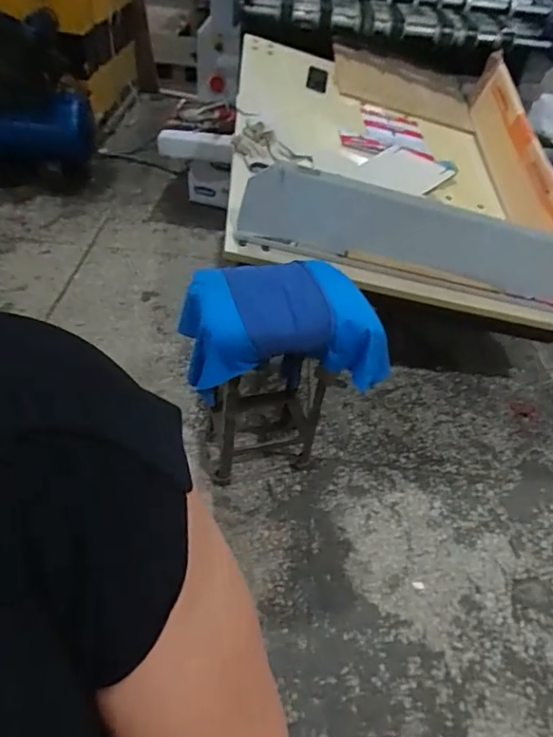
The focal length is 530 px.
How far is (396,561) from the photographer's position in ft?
4.236

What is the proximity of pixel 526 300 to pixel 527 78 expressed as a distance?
1324mm

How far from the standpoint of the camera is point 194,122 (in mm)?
2068

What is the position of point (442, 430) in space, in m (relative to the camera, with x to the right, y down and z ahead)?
(0.500, 0.187, 1.606)

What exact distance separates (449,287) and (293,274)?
0.481 meters

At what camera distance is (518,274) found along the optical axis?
1389 mm

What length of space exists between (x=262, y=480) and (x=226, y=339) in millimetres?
509

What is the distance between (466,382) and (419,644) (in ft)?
2.921

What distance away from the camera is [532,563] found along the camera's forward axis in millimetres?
1318

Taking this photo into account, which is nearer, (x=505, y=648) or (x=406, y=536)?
(x=505, y=648)

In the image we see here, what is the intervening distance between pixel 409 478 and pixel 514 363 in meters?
0.645

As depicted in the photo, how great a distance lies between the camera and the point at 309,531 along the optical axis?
1319 millimetres

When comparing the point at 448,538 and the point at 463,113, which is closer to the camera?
the point at 448,538

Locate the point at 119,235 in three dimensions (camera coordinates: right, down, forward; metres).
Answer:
(-0.613, -0.521, 2.080)

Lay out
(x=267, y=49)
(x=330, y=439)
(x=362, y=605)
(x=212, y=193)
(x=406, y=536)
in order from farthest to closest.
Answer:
(x=212, y=193)
(x=267, y=49)
(x=330, y=439)
(x=406, y=536)
(x=362, y=605)

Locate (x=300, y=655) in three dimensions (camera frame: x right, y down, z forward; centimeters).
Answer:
(5.1, 60.5, 112.2)

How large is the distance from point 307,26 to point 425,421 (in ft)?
4.993

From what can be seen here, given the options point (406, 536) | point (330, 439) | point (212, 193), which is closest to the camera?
point (406, 536)

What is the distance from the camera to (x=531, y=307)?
1.446m

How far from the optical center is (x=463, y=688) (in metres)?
1.102

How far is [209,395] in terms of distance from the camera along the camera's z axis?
3.594 feet

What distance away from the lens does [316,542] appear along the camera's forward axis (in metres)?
1.301

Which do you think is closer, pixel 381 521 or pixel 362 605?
pixel 362 605
